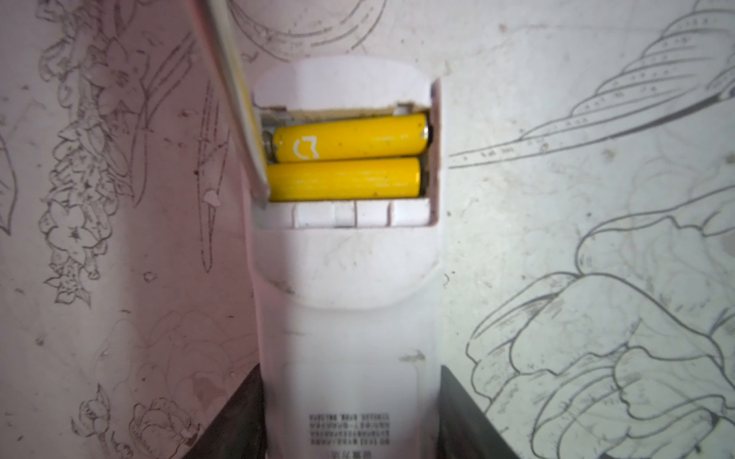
Could you estimate how far the flower-printed table at pixel (565, 117) is from the camera, in cm?
8.5 cm
Would you say the white remote control at pixel (347, 334) lies more than 10 cm from where the camera is?
No
I want to know how far point (596, 396) is from the camera. In cm, please.
9.9 cm
In this image, is point (668, 281) over 4.7 cm away from the camera?
Yes
How far away from the viewer does point (580, 168) sit, in cm?
8.7 cm
For this image, is point (477, 413) less than 10 cm away from the camera?
Yes
Compute the depth of point (350, 144) in camera coordinates. In cm, please.
7.3 cm
What distance is point (577, 323) from the camera at, in cm?
9.5 cm
